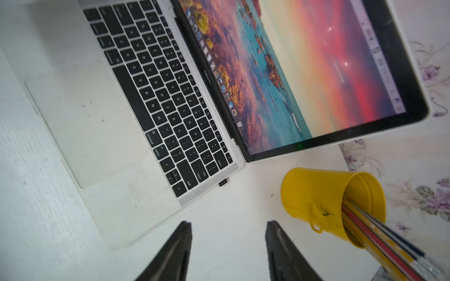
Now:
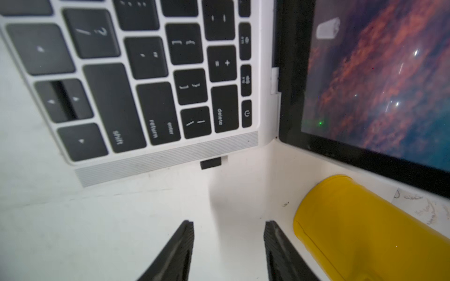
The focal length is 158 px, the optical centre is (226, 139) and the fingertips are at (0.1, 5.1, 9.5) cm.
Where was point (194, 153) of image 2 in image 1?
[215, 180]
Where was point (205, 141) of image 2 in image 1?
[217, 174]
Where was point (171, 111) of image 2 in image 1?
[202, 167]
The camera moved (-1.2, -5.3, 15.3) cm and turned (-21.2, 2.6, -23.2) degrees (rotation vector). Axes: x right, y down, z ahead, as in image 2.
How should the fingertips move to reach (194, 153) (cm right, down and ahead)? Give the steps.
Same point in image 1: (215, 180)
Lens distortion: small
Without the rotation = (215, 180) rotated by (21.2, -2.6, 23.2) degrees = (205, 113)
Disparity in y = 113 - 153 = -40 px
Pixels from centre = 113 - 139 = -26 px
Depth = (focal length * move down - pixels from centre * move ahead) / disparity = (158 * (-5.3) - (-26) * 15.3) / (-40) = (-837.4 - (-397.8)) / (-40) = -439.6 / (-40) = 11.0 cm
Right of the camera = (x - centre x) * depth / focal length = (194 - 226) * 11.0 / 158 = -2.2 cm
Down from the camera = (y - centre y) * depth / focal length = (153 - 139) * 11.0 / 158 = 1.0 cm
From the fingertips = (right, down, depth) - fingertips = (-2.2, 1.0, 11.0) - (0.1, 5.1, 9.5) = (-2.3, -4.1, 1.5) cm
Would the fingertips close on that exact spot? no
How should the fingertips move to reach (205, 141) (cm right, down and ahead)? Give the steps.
Same point in image 1: (217, 174)
Lens distortion: small, but non-square pixels can throw off triangulation
Estimated depth: about 10.1 cm
Right of the camera = (x - centre x) * depth / focal length = (205 - 226) * 10.1 / 158 = -1.3 cm
Down from the camera = (y - centre y) * depth / focal length = (141 - 139) * 10.1 / 158 = 0.1 cm
From the fingertips = (right, down, depth) - fingertips = (-1.3, 0.1, 10.1) - (0.1, 5.1, 9.5) = (-1.4, -5.0, 0.6) cm
Would the fingertips close on that exact spot? no
